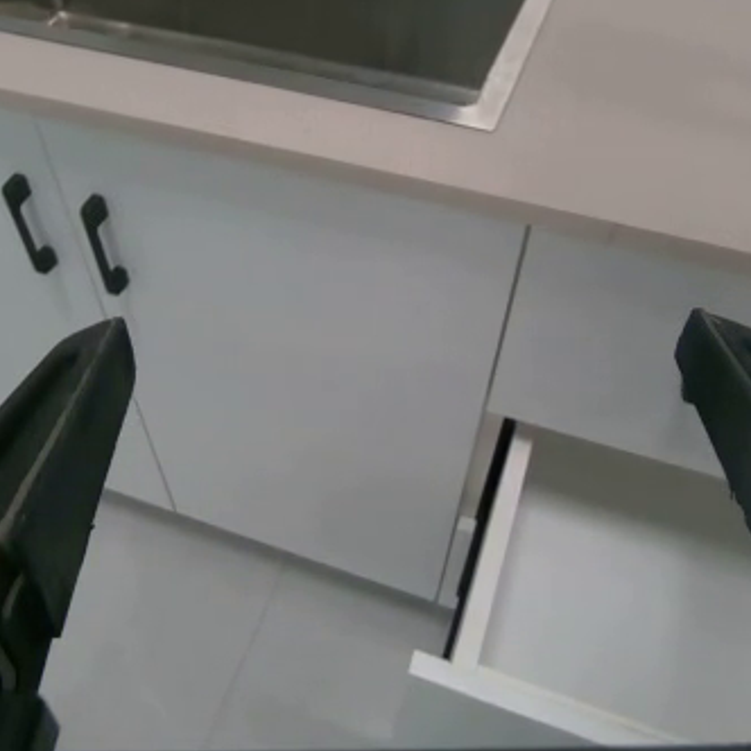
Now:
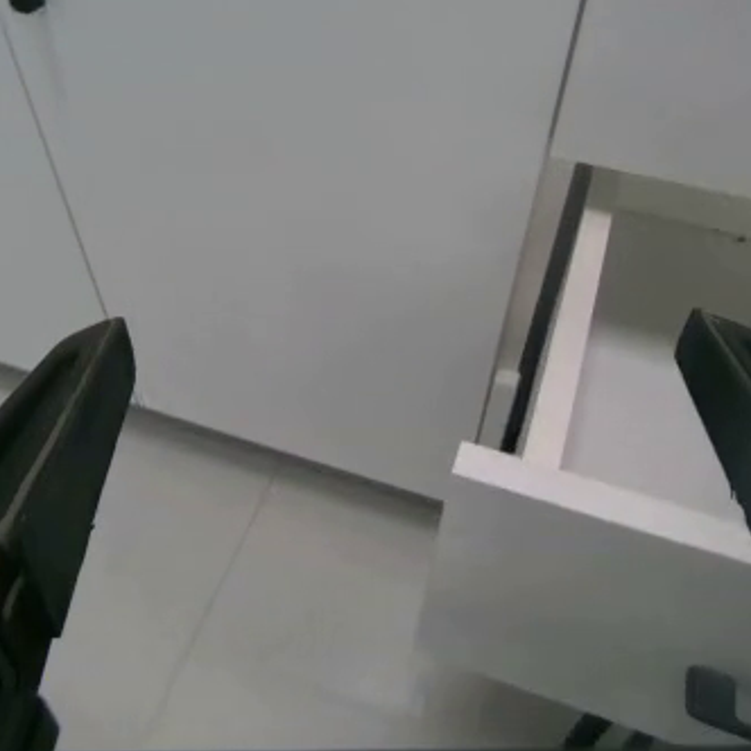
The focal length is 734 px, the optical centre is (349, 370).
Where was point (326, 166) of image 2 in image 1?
[330, 396]
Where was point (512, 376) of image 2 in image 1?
[470, 523]
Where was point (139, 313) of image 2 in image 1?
[182, 457]
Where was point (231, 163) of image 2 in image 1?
[261, 385]
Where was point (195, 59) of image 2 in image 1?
[238, 330]
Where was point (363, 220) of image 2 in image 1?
[356, 427]
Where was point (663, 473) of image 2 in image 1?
[568, 615]
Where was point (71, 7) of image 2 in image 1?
[148, 291]
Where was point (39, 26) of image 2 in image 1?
[124, 299]
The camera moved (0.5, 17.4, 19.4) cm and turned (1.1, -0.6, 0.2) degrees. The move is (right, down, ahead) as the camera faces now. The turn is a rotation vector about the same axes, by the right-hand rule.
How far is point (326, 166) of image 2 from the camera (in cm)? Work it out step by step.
Match in image 1: (330, 396)
Lens distortion: small
Corrected for the turn = (330, 396) rotated by (-1.1, 0.6, -0.2) degrees = (338, 410)
Shift in y = 410 - 166 = 244 px
Pixels from centre = 410 - 370 = 40 px
Depth = (focal length × move down - pixels from centre × move ahead) / shift = (734 × 17.4 - 40 × 19.4) / 244 = (12771.6 - 776) / 244 = 11995.6 / 244 = 49.2 cm
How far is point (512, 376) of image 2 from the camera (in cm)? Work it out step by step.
Match in image 1: (470, 523)
Lens distortion: small
Corrected for the turn = (470, 523) rotated by (-1.1, 0.6, -0.2) degrees = (479, 538)
Shift in y = 538 - 376 = 162 px
Pixels from centre = 538 - 370 = 168 px
Depth = (focal length × move down - pixels from centre × move ahead) / shift = (734 × 17.4 - 168 × 19.4) / 162 = (12771.6 - 3259.2) / 162 = 9512.4 / 162 = 58.7 cm
